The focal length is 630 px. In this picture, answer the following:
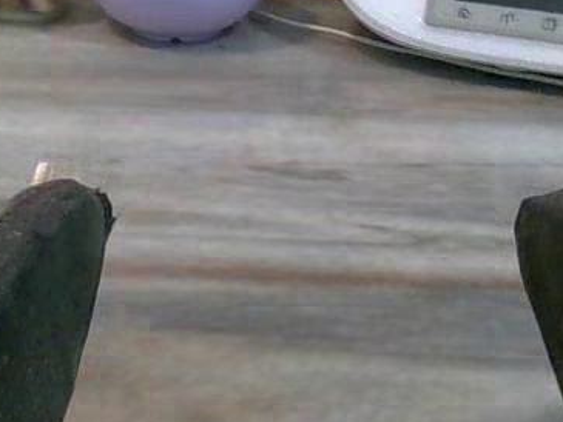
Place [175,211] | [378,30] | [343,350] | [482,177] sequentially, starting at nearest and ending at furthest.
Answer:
[343,350], [175,211], [482,177], [378,30]

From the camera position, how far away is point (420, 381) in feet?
0.608

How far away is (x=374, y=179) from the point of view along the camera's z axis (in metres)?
0.281

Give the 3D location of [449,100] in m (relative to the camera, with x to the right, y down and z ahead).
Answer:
(0.097, -0.064, 0.361)

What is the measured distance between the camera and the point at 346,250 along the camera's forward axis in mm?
235

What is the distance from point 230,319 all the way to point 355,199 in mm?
90

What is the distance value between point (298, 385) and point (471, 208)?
125 mm

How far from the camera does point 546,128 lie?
33.9cm

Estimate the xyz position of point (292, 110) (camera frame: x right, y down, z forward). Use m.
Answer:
(0.006, -0.055, 0.336)

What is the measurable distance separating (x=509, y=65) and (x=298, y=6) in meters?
0.186

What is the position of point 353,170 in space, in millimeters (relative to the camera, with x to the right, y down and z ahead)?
(33, -19, 286)

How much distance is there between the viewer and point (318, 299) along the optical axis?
8.30 inches

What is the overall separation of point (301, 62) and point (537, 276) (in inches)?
12.47

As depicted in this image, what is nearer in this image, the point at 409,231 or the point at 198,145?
the point at 409,231

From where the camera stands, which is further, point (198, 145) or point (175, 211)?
point (198, 145)

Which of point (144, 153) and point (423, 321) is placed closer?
point (423, 321)

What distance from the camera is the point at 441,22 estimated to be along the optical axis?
372 mm

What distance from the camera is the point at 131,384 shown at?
17.5cm

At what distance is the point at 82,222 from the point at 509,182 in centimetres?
24.0

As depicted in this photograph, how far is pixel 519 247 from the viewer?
0.351ft

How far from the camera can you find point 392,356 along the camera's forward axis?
0.192 meters

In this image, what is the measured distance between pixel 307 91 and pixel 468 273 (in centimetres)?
16.6

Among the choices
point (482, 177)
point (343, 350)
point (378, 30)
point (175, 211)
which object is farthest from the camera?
point (378, 30)
